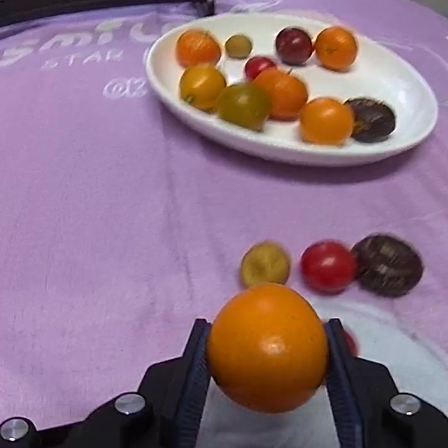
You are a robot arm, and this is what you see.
Q: How about the red tomato at (328, 267), does it exceed 2 in across?
Options: No | Yes
A: No
Q: Say which is nearer to the lens: the yellow-green plum at (264, 263) or the white oval plate at (398, 149).
Options: the yellow-green plum | the white oval plate
A: the yellow-green plum
